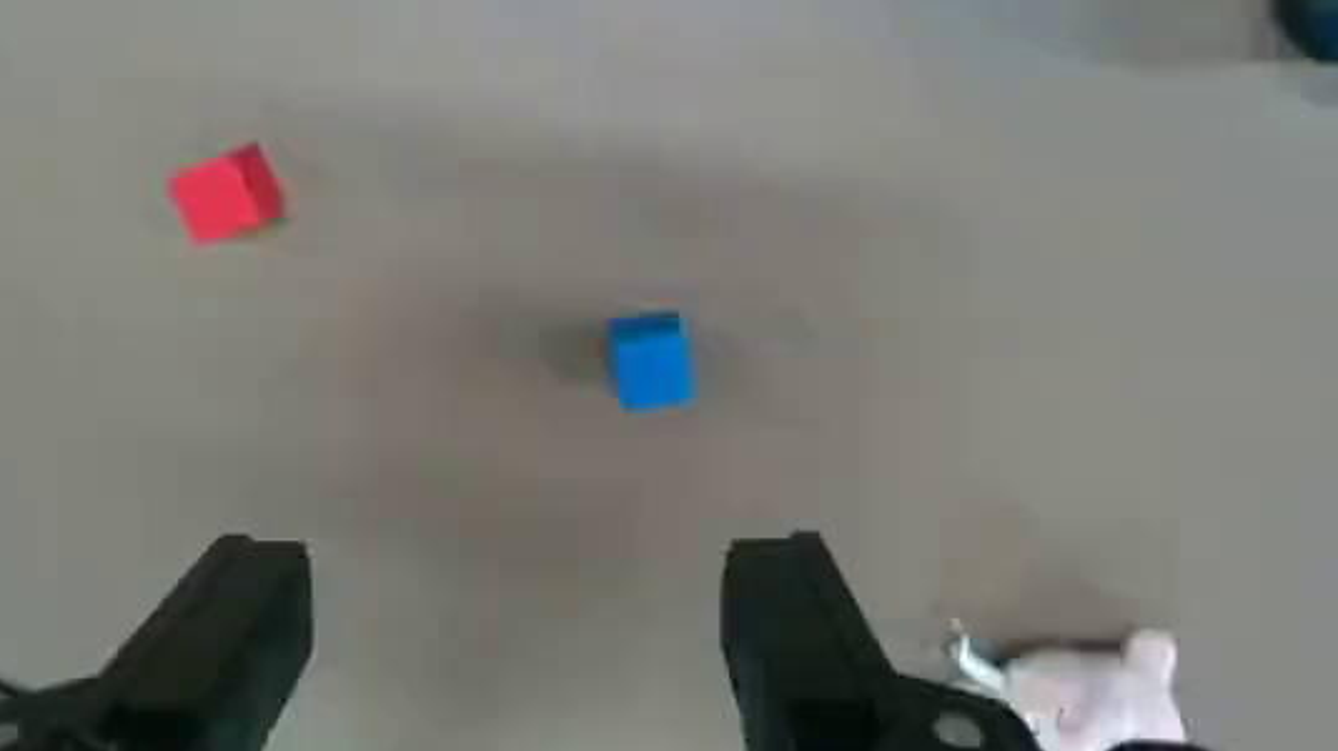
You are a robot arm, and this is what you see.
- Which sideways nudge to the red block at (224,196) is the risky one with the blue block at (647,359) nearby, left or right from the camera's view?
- Right.
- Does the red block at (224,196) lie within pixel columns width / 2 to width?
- No.
